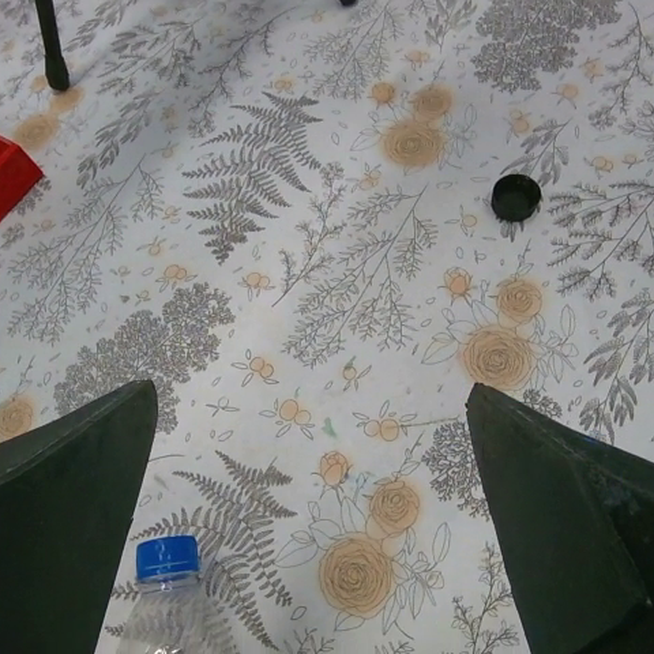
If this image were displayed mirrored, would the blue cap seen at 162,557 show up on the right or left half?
Right

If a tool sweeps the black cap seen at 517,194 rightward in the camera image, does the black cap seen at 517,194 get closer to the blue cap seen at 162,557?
No

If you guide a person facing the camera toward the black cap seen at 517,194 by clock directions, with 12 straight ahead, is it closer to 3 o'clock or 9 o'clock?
9 o'clock

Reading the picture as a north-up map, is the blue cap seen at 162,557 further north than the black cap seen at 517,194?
No

